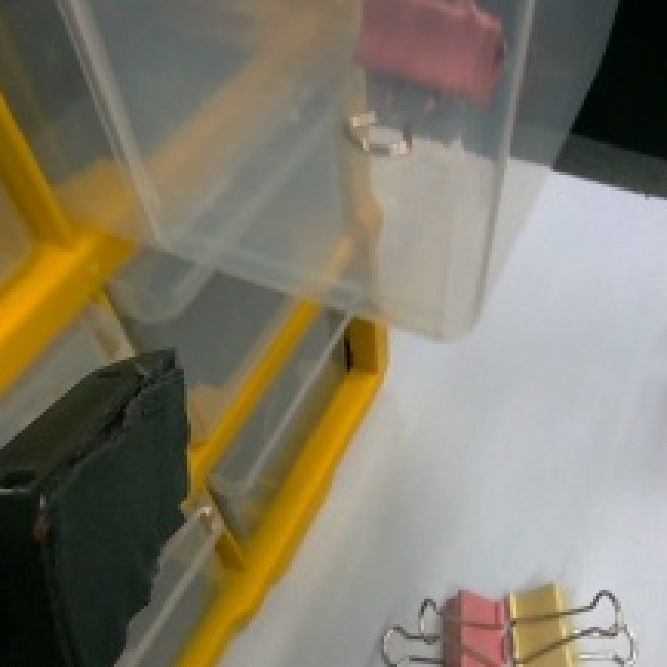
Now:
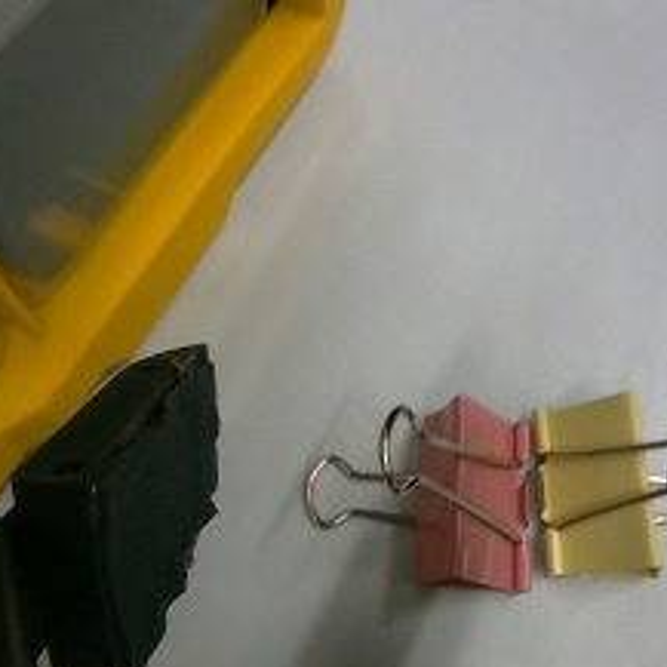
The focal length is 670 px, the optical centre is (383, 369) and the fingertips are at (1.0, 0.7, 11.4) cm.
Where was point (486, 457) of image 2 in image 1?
[480, 623]
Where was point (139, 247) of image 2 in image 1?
[290, 517]
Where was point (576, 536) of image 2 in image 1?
out of view
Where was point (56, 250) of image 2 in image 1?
[252, 521]
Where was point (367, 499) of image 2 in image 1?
[415, 650]
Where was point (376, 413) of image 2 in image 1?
[416, 602]
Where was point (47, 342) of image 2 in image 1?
[247, 573]
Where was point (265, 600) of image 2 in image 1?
out of view
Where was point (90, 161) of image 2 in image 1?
[269, 476]
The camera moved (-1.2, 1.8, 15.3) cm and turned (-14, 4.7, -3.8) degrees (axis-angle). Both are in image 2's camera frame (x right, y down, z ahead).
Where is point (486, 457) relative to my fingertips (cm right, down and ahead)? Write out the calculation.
In image 1: (480, 623)
Lens distortion: small
Corrected for the turn = (480, 623) rotated by (14, -4.7, 3.8) degrees = (410, 451)
Shift in x = 410 - 486 = -76 px
Pixels from centre = 410 - 383 = 27 px
Depth = (focal length * move right - pixels from centre * move ahead) / shift = (670 * (-1.2) - 27 * 15.3) / (-76) = (-804 - 413.1) / (-76) = -1217.1 / (-76) = 16.0 cm
Right of the camera = (x - centre x) * depth / focal length = (486 - 383) * 16.0 / 670 = 2.5 cm
Down from the camera = (y - centre y) * depth / focal length = (457 - 369) * 16.0 / 670 = 2.1 cm
From the fingertips = (right, down, depth) - fingertips = (2.5, 2.1, 16.0) - (1.0, 0.7, 11.4) = (1.5, 1.4, 4.6) cm
Between the fingers? no
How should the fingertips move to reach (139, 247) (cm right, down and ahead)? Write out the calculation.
In image 1: (290, 517)
Lens distortion: small
Corrected for the turn = (290, 517) rotated by (14, -4.7, 3.8) degrees = (232, 344)
Shift in y = 344 - 247 = 97 px
Pixels from centre = 344 - 369 = -25 px
Depth = (focal length * move down - pixels from centre * move ahead) / shift = (670 * 1.8 - (-25) * 15.3) / 97 = (1206 - (-382.5)) / 97 = 1588.5 / 97 = 16.4 cm
Right of the camera = (x - centre x) * depth / focal length = (139 - 383) * 16.4 / 670 = -6.0 cm
Down from the camera = (y - centre y) * depth / focal length = (247 - 369) * 16.4 / 670 = -3.0 cm
From the fingertips = (right, down, depth) - fingertips = (-6.0, -3.0, 16.4) - (1.0, 0.7, 11.4) = (-7.0, -3.7, 5.0) cm
Between the fingers? no
